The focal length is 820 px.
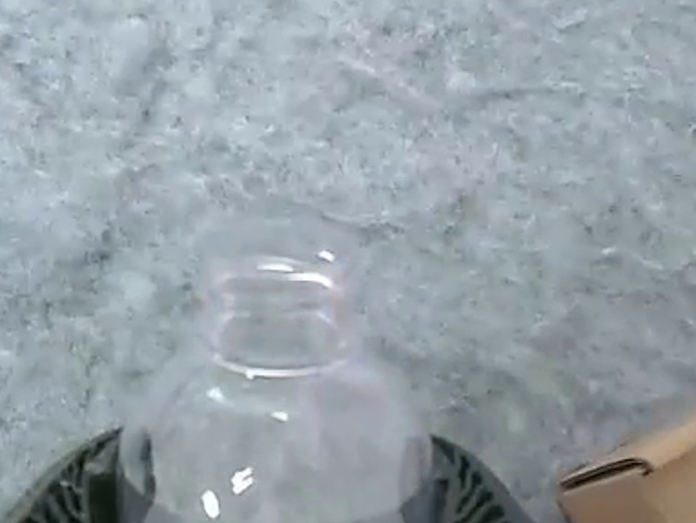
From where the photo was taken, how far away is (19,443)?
22.0 centimetres

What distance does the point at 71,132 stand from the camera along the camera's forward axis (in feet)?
0.855

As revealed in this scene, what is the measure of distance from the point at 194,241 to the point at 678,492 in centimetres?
16.4

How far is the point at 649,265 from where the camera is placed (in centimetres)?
27.1

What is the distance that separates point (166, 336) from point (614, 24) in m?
0.196

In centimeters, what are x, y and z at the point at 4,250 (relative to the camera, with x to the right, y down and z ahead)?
(-10.2, -0.3, 24.2)

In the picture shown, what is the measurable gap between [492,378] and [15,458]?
13.9 cm

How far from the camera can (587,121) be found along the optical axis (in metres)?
0.290

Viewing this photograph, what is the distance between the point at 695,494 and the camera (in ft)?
0.808

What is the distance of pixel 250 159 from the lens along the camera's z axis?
26.5 centimetres

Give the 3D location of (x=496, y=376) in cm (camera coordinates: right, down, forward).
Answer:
(4.5, 3.5, 24.8)

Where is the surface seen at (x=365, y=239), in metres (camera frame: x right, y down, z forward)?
(0.005, -0.007, 0.260)

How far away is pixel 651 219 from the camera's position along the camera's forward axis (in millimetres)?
278

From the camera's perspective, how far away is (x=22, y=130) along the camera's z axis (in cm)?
25.8

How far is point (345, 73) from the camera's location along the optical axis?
28.4 cm

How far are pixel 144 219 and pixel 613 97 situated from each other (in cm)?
16.6

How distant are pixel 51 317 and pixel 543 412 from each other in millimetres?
148
